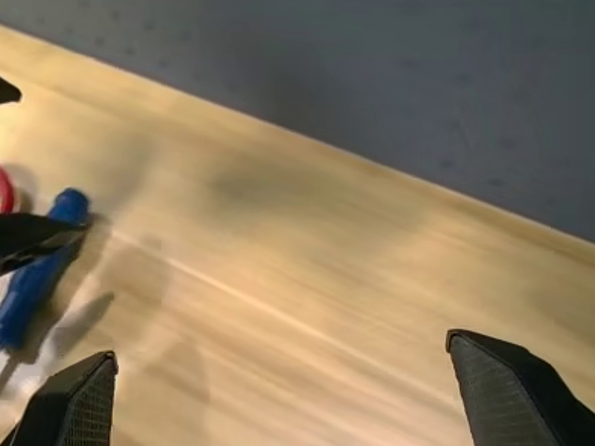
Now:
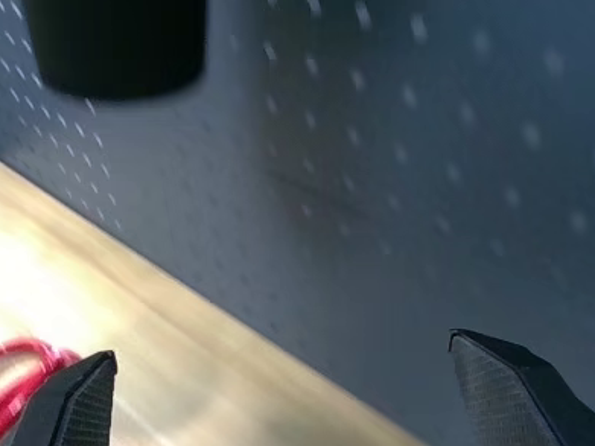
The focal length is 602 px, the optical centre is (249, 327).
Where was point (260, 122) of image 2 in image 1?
out of view
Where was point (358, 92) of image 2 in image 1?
out of view
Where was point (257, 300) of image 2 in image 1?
[172, 45]
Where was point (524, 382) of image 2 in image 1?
on the gripper
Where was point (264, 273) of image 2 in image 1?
[169, 5]
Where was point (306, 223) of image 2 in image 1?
out of view
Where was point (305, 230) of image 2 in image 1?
out of view
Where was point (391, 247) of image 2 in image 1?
out of view
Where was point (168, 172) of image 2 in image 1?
out of view
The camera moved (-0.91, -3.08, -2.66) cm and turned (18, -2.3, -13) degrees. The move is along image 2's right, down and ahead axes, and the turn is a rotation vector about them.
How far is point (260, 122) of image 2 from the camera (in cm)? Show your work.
Same point in image 1: out of view, so can't triangulate
Depth by eye ≈ 28.2 cm
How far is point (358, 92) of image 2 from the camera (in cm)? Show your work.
Same point in image 1: out of view, so can't triangulate
Depth by eye ≈ 23.5 cm
